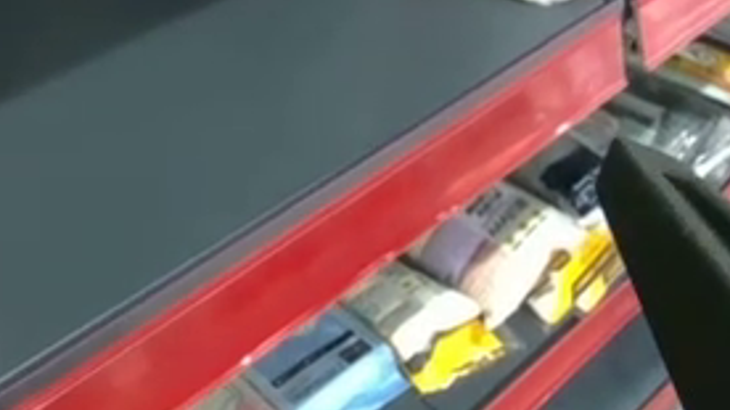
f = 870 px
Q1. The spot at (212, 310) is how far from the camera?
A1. 0.318 m

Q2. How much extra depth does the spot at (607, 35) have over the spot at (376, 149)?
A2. 0.103 m

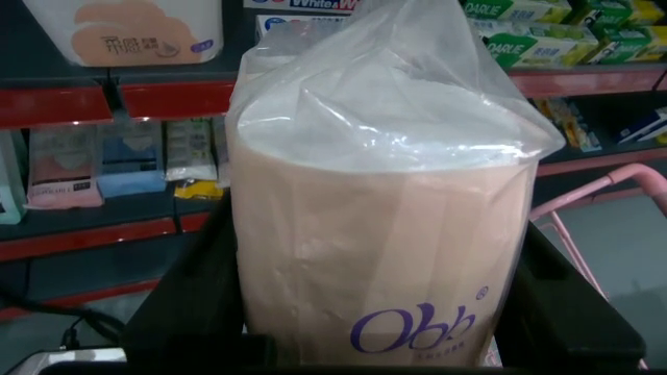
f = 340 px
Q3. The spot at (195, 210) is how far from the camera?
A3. 0.731 m

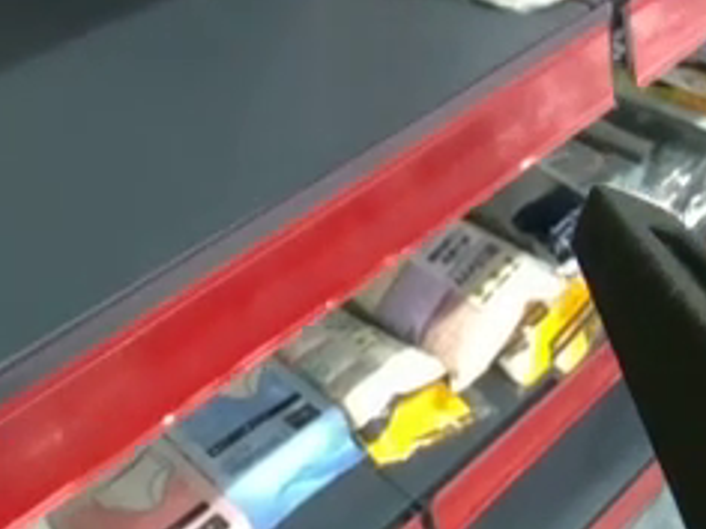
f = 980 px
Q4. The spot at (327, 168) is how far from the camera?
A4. 0.368 m

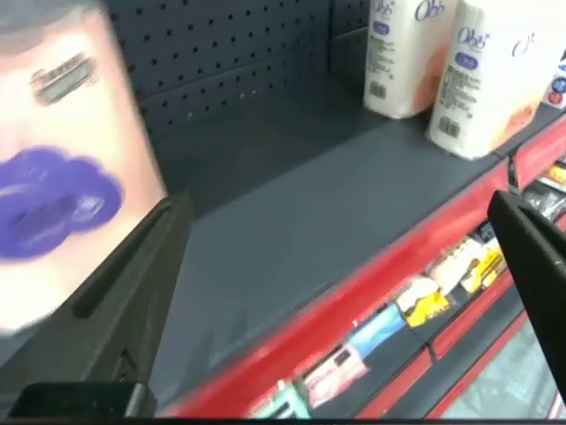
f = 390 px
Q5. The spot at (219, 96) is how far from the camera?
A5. 0.514 m

